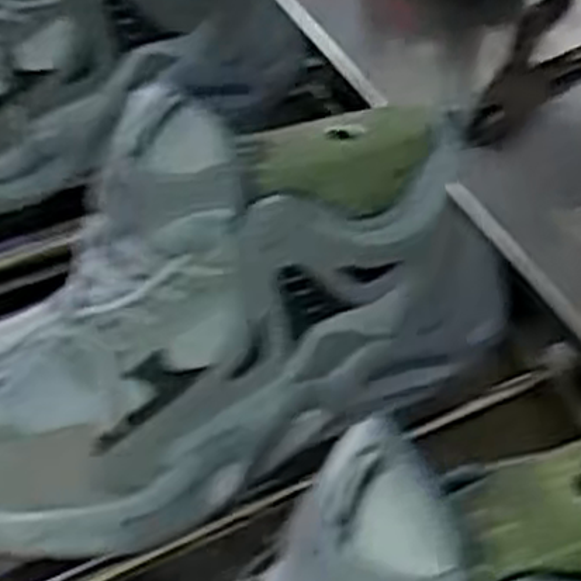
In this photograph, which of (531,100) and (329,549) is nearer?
(329,549)

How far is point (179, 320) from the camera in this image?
18.29 inches

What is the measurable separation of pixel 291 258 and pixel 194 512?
12.7 centimetres

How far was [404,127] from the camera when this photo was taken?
1.604 feet

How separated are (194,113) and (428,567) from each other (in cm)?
21.9

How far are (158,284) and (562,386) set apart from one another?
235 mm

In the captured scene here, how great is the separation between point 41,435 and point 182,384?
61mm

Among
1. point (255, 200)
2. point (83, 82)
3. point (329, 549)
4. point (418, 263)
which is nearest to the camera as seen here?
point (329, 549)

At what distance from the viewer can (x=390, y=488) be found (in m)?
0.313

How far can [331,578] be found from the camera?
1.069ft

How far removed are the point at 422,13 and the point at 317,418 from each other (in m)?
0.396

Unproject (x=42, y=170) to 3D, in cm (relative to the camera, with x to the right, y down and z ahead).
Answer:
(-14.5, -7.1, 64.3)

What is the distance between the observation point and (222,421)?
484 mm

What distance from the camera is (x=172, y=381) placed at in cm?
47.3

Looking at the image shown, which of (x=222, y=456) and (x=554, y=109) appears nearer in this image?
(x=222, y=456)

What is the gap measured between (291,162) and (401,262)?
0.246 feet

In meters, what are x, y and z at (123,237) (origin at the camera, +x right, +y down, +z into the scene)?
(-0.071, -0.023, 0.461)

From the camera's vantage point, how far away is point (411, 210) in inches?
19.45

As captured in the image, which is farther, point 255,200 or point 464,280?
point 464,280

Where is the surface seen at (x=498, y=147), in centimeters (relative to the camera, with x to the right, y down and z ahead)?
(12.8, -8.8, 64.2)

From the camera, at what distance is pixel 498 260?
555 millimetres

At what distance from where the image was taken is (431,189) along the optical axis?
0.498 meters

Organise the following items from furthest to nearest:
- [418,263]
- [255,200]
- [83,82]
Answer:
[83,82]
[418,263]
[255,200]
